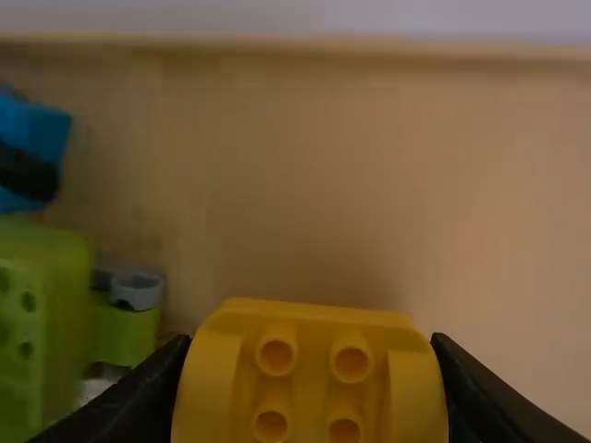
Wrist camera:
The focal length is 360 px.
From the bright blue block at 41,133, how far is the rounded yellow plastic block at 313,369? 10 cm.
what is distance of the spot at 239,49 to the camera 11 cm.
Report the depth value at the rounded yellow plastic block at 313,369. 8 cm.
Range to the spot at 229,276? 12 cm.
